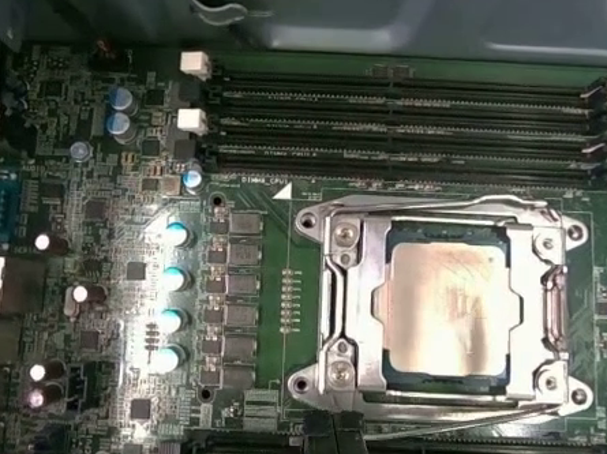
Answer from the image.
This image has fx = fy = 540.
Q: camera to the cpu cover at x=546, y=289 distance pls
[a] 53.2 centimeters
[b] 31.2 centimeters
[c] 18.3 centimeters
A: [c] 18.3 centimeters
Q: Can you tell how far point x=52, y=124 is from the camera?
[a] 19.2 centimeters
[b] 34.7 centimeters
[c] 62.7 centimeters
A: [a] 19.2 centimeters
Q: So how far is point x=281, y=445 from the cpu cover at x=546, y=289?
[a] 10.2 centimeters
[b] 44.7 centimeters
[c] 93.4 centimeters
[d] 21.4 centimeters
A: [a] 10.2 centimeters
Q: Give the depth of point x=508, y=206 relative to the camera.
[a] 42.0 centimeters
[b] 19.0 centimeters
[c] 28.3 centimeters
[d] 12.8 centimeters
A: [b] 19.0 centimeters
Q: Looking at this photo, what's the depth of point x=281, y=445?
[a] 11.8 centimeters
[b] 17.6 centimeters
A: [b] 17.6 centimeters
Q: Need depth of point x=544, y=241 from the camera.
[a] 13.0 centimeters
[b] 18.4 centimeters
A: [b] 18.4 centimeters
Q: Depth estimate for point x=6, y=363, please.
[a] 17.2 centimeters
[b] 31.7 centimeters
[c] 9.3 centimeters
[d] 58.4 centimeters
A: [a] 17.2 centimeters
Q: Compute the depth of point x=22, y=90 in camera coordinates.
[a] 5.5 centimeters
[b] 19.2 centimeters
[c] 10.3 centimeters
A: [b] 19.2 centimeters
